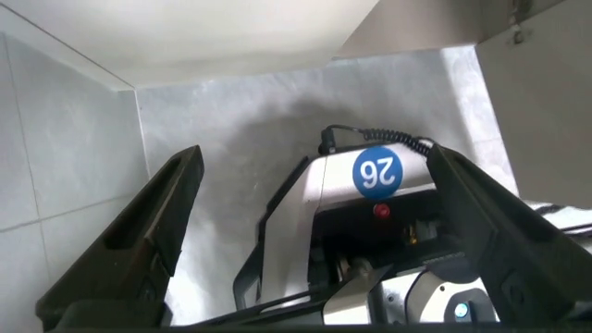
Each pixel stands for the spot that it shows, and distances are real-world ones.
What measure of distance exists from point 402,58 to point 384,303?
0.616 m

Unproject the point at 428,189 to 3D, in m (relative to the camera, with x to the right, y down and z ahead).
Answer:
(0.254, 0.036, 0.570)

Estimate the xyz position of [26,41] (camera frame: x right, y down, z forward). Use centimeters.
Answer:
(-28.9, -13.9, 32.3)

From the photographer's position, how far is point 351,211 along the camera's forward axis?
550 millimetres

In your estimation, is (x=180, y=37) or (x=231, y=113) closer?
(x=180, y=37)

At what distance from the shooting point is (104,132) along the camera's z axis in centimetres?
50.0

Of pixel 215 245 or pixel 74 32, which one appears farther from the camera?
pixel 215 245

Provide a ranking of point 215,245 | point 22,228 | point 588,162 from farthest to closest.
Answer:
point 215,245 > point 588,162 > point 22,228

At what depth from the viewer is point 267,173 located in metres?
0.741

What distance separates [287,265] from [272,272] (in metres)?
0.031

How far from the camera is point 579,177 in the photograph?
577mm

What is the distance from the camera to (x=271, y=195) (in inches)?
29.45

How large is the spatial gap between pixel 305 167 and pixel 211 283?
42.2 cm

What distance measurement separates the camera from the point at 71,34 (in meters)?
0.324

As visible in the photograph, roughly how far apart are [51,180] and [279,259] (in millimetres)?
353

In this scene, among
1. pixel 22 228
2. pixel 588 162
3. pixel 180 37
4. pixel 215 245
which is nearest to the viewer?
pixel 22 228

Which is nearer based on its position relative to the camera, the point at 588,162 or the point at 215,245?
the point at 588,162

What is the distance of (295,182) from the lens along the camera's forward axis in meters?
0.536

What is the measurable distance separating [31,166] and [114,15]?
0.182m

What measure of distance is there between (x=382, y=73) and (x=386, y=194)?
1.145ft

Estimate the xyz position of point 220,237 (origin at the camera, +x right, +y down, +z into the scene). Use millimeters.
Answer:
(-180, 163, 737)

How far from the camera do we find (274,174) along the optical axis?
744 mm

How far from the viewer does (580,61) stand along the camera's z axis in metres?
0.536
